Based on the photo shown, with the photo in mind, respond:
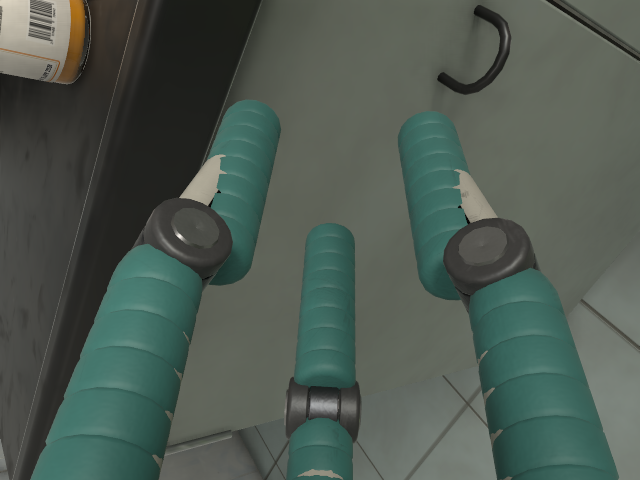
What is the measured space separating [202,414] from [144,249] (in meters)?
0.359

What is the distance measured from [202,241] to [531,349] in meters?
0.050

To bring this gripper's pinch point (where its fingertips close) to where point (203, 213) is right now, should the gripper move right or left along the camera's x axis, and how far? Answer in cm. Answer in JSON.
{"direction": "left", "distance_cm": 2.3}

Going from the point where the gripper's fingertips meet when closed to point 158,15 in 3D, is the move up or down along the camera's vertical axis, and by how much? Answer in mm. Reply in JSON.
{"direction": "up", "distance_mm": 72}

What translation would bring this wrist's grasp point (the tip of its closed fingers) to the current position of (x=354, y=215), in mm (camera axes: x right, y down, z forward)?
(19, -6, 229)

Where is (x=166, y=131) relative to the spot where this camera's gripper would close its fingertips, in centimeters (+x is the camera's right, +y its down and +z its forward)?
(-6.8, -3.6, 9.7)

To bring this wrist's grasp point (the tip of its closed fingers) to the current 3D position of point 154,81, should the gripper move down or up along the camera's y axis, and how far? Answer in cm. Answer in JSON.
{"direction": "up", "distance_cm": 5.2}

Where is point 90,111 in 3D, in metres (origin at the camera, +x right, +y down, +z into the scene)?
(-0.104, -0.058, 0.246)

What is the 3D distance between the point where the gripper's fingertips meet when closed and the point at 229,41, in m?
0.119

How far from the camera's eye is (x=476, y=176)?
0.411 meters

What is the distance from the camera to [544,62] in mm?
367

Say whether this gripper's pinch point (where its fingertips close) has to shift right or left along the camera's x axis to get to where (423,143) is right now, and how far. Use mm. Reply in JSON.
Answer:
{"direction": "right", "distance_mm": 18}

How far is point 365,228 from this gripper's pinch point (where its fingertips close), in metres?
0.247

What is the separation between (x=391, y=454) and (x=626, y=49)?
93.8 cm

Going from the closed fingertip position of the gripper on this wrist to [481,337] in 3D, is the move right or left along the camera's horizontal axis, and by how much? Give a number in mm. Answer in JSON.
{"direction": "right", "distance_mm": 20}

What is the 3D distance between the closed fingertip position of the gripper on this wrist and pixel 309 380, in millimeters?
42

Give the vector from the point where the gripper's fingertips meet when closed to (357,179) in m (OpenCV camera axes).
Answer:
(0.020, -0.028, 0.208)

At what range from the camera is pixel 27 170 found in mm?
325

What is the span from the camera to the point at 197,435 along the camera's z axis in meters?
0.426

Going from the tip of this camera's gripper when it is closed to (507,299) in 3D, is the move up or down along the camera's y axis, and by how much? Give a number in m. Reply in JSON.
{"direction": "down", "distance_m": 0.018}
